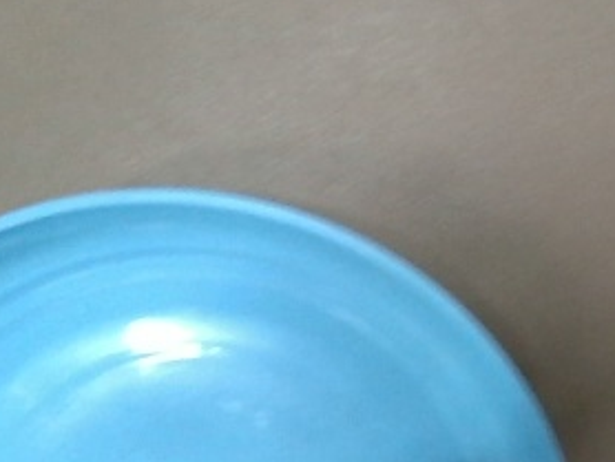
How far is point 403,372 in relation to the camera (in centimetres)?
21.2

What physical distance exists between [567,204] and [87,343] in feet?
0.415

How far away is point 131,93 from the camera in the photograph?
22.8cm

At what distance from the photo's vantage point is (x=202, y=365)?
22.1 centimetres

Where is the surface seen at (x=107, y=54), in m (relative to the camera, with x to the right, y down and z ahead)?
(-0.048, -0.043, 0.228)

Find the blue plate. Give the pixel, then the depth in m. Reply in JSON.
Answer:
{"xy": [7, 456], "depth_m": 0.225}

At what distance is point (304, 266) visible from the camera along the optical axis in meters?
0.210

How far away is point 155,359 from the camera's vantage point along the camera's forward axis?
22.2 cm

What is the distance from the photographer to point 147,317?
22.1 cm

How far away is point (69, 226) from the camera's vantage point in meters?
0.212

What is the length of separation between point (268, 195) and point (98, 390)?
0.065m

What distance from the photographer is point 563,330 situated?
8.61 inches

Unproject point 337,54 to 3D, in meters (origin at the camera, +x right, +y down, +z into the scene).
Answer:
(0.008, -0.044, 0.224)

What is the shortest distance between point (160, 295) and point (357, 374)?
5.2cm

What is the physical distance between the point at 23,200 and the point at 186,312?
50 millimetres
